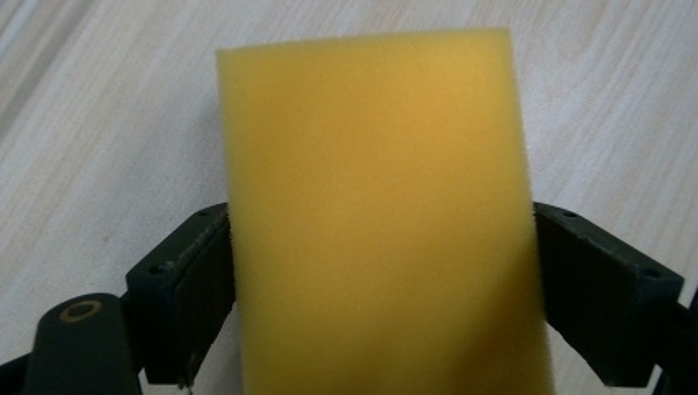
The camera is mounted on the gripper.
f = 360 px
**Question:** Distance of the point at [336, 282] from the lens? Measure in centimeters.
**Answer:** Roughly 7.5 cm.

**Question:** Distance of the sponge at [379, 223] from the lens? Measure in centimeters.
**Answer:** Roughly 7.5 cm.

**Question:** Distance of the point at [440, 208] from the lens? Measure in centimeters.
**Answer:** Roughly 7.5 cm.

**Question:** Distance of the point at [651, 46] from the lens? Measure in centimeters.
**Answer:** Roughly 12.1 cm.

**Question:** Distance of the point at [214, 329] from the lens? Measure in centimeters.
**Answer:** Roughly 7.6 cm.

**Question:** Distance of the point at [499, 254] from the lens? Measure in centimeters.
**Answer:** Roughly 7.7 cm.

